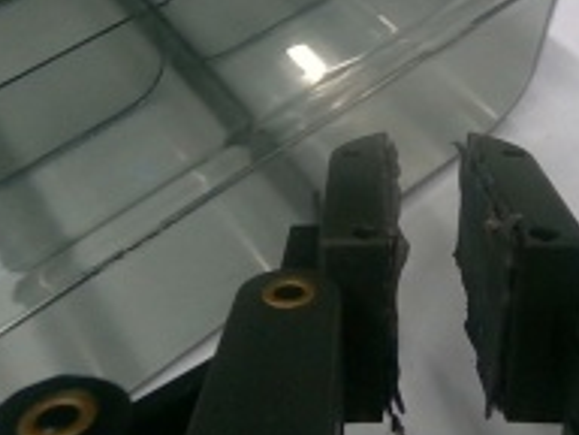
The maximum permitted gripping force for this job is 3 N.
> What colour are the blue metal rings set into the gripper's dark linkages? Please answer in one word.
Gold
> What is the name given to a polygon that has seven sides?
A heptagon
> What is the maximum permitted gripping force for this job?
The maximum permitted gripping force is 3 N.
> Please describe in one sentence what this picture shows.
The picture shows the dark jaws of a gripper in front of a clear, rigid plastic item resting on a pale surface.
> whats closer to the camera the box at (101, 28) or the spot at (465, 116)
spot at (465, 116)
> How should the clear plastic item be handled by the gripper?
It should be gripped gently by its edge to avoid scratching or cracking the plastic.
